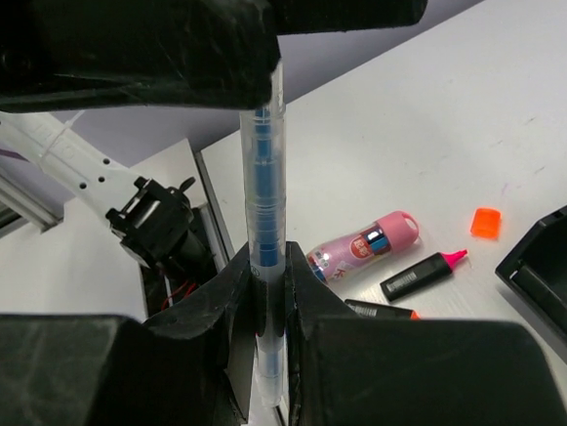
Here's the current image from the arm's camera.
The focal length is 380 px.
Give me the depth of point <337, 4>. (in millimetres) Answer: Around 78 millimetres.
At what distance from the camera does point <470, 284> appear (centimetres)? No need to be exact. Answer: Around 40 centimetres.
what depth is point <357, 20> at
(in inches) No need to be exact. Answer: Around 3 inches.
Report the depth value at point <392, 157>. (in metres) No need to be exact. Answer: Around 0.54 metres.
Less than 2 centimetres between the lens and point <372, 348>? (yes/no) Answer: No.
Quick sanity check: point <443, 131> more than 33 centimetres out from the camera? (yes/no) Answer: Yes.
